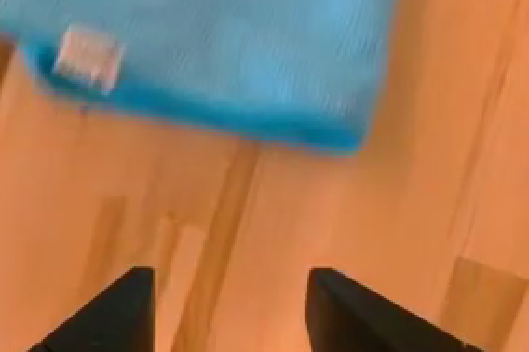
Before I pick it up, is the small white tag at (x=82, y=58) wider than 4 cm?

no

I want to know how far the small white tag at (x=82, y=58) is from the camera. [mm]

222 mm from the camera.

